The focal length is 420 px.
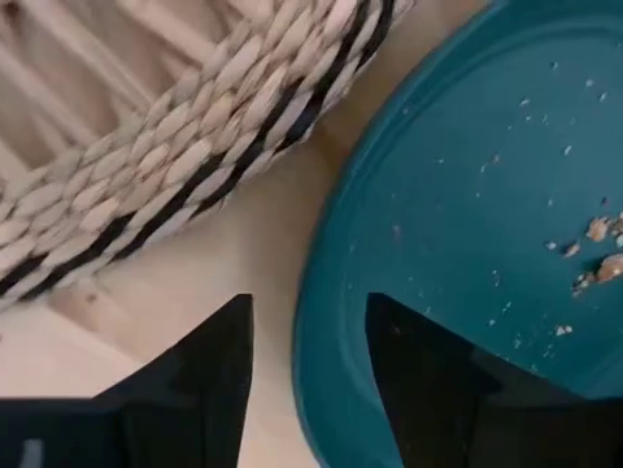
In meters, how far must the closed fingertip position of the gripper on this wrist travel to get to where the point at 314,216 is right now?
0.033

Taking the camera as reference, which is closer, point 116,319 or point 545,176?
point 116,319

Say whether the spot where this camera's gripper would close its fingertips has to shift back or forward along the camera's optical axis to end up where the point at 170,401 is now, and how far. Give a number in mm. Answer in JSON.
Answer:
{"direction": "back", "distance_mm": 57}

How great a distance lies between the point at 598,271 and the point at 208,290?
14.8 cm

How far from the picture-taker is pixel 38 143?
9.6 cm

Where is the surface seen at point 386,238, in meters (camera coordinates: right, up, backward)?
(0.023, -0.001, -0.137)

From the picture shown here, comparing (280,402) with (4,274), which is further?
(280,402)

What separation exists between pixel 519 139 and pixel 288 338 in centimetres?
9.9

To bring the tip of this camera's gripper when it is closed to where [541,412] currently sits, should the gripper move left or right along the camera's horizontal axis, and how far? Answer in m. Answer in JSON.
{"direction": "right", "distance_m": 0.026}

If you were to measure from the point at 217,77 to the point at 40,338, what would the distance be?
8.9 cm

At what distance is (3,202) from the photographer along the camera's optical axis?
3.79 inches

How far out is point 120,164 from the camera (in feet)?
0.338

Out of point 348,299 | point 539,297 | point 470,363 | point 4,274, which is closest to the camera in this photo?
point 470,363

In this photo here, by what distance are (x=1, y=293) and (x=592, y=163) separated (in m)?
0.187

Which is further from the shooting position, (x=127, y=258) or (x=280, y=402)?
(x=280, y=402)

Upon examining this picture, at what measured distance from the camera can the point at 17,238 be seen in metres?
0.100

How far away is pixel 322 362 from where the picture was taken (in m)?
0.142

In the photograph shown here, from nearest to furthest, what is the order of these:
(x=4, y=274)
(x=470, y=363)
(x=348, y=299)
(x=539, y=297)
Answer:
(x=470, y=363) < (x=4, y=274) < (x=348, y=299) < (x=539, y=297)

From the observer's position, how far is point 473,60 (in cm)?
12.5

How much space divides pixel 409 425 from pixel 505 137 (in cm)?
9.6

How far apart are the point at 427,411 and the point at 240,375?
34 millimetres

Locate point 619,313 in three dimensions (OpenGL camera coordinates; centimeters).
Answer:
(12.5, -3.3, -18.1)

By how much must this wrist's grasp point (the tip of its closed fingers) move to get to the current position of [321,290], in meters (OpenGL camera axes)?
(0.002, 0.002, -0.025)

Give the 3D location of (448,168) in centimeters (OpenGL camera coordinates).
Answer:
(4.2, 2.0, -13.5)

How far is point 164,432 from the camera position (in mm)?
37

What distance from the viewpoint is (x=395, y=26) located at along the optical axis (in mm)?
117

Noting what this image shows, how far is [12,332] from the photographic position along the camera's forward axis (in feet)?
0.365
